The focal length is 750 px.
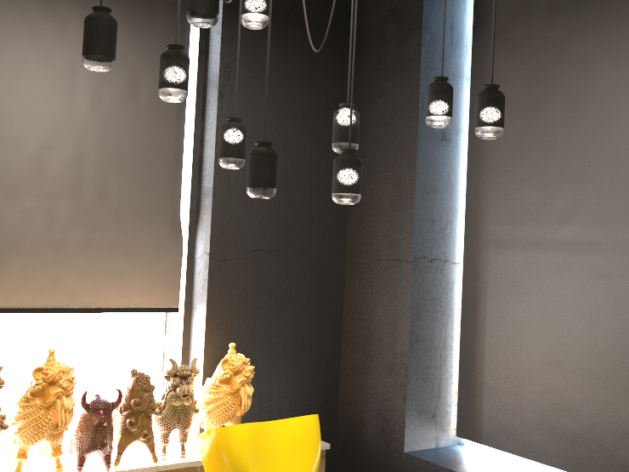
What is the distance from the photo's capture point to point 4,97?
4212mm

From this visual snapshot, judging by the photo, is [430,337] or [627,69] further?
[430,337]

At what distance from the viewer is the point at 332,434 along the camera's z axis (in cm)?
538

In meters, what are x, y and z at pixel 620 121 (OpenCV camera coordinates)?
(1.68, -0.63, 4.22)

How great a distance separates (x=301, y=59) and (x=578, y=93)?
1.82 meters

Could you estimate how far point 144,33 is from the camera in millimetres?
4711

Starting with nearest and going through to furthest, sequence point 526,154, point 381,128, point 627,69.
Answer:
1. point 627,69
2. point 526,154
3. point 381,128

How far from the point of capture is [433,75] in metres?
4.95

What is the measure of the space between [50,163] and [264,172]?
6.35ft

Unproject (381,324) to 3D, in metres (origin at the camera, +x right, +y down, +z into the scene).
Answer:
(0.44, 0.59, 5.08)

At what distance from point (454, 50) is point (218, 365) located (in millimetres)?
2604

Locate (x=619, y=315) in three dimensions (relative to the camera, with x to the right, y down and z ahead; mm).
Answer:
(1646, 426, 4179)

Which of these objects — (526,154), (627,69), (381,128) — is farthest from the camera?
(381,128)

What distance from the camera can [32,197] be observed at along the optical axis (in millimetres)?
4323

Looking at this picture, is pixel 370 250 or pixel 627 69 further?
pixel 370 250

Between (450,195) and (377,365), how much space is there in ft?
4.06

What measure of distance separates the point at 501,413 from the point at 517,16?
250cm

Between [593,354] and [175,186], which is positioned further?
[175,186]

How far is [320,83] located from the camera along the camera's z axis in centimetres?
526

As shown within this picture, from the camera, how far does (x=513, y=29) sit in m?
4.84

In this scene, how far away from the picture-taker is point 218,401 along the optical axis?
4.32m

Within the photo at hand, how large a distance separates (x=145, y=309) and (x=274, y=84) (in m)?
1.72

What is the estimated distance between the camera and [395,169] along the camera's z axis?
5038mm
